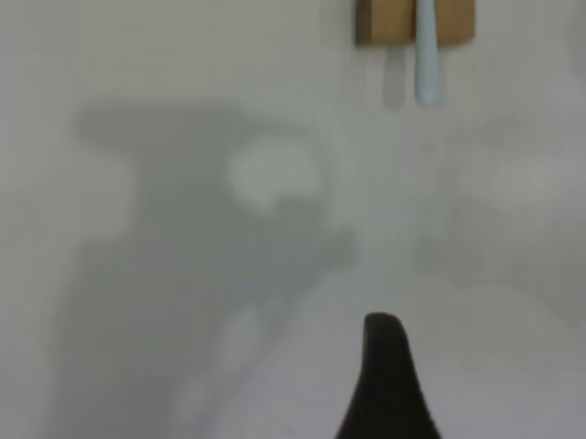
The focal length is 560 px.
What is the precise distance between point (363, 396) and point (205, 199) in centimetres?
26.4

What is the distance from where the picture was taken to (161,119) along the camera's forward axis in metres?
0.333

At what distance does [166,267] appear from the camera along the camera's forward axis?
33.9 cm

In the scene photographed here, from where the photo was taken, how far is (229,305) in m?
0.346

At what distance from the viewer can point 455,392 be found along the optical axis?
1.227 feet

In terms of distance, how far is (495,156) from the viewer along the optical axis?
1.209ft

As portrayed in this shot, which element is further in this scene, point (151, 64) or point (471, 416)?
point (471, 416)

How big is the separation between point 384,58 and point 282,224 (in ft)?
0.400

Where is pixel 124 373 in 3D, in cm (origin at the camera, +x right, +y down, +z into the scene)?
(-10.5, 8.9, 33.9)

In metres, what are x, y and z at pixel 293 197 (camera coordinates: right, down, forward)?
(-0.004, -0.018, 0.348)

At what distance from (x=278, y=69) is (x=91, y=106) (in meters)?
0.112

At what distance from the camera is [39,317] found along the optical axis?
12.94 inches

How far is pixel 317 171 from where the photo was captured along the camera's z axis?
1.148ft

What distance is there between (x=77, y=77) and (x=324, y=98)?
0.476ft

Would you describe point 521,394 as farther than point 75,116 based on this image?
Yes

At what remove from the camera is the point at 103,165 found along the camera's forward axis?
0.329m

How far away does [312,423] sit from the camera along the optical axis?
358mm

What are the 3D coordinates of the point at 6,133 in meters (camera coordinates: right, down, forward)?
(-0.165, -0.052, 0.320)

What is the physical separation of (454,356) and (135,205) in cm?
22.6

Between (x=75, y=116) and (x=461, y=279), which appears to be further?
(x=461, y=279)

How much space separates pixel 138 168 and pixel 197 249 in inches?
2.32
